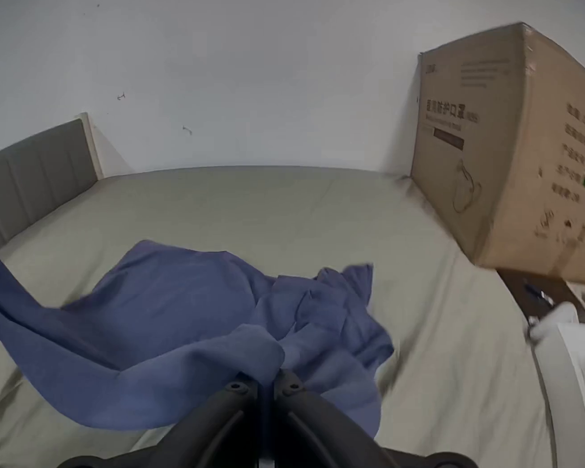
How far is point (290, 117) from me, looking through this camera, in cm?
91.8 centimeters
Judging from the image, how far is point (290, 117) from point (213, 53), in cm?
39.7 centimeters
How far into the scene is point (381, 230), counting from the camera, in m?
0.548 meters
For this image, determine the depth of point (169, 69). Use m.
0.831 meters
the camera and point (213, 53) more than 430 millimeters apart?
yep
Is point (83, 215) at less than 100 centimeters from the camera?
yep
